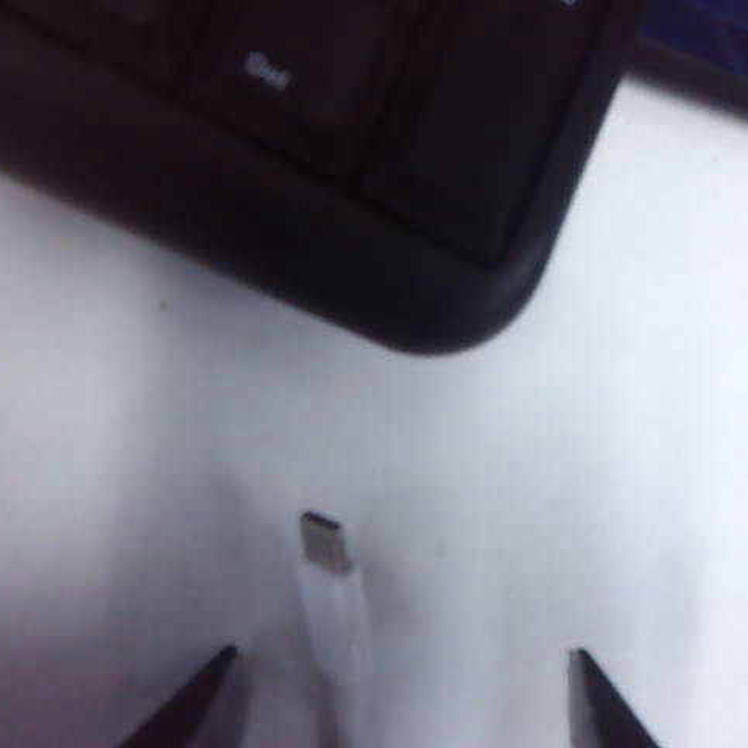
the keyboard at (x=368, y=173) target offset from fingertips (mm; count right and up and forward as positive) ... [-2, 61, 12]
